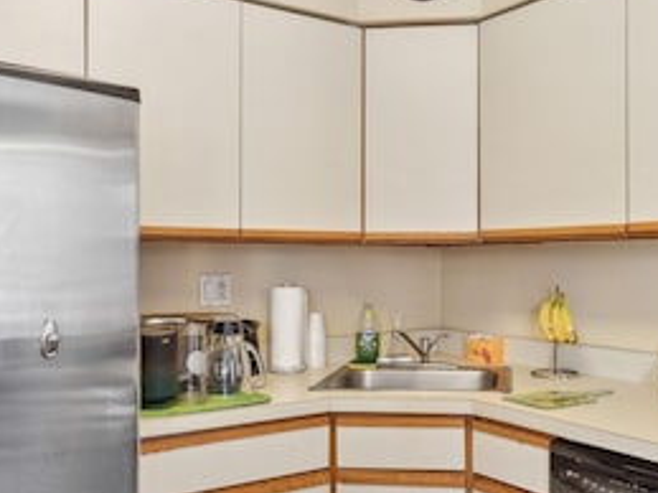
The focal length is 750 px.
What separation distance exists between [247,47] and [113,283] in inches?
41.0

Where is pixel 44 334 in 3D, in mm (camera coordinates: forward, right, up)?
(1515, -547, -176)

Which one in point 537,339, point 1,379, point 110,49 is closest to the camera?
point 1,379

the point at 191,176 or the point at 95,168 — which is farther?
the point at 191,176

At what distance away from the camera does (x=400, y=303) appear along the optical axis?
9.59 feet

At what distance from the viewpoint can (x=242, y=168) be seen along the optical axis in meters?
2.35

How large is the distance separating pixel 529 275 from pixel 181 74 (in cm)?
135

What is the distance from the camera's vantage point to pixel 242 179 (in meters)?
2.34

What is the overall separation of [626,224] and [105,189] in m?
1.33

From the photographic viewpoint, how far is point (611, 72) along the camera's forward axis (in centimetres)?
204

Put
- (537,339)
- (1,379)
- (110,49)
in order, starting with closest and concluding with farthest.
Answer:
(1,379), (110,49), (537,339)

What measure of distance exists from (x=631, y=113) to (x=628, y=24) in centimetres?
24

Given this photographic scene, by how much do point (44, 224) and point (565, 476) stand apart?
49.3 inches

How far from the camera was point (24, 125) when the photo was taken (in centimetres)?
152

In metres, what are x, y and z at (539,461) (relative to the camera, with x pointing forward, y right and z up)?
(1.76, 0.52, -0.53)

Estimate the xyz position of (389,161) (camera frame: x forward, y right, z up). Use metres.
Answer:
(2.54, 0.22, 0.28)

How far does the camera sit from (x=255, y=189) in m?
2.36

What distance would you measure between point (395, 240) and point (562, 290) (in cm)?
61

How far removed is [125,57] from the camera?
85.9 inches

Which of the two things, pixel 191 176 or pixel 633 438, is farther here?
pixel 191 176

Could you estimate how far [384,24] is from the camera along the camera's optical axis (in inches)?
101

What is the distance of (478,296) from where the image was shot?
284cm
